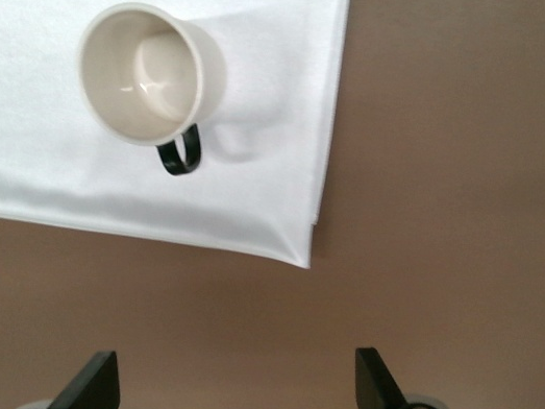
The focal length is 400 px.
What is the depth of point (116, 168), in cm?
39.8
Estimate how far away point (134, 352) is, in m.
0.470
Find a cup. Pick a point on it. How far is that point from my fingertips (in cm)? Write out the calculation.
Where the fingertips would meet: pixel (238, 355), depth ~ 16.4 cm
Cup: pixel (152, 76), depth ~ 36.6 cm
Forward = object depth - fingertip depth = 36.6 - 16.4 = 20.2 cm
Right of the fingertips ~ -9.2 cm
Down from the fingertips ~ -18.0 cm
Straight-line distance = sqrt(forward**2 + right**2 + down**2) = sqrt(20.2**2 + (-9.2)**2 + (-18.0)**2) = 28.6 cm
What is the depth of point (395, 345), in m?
0.413
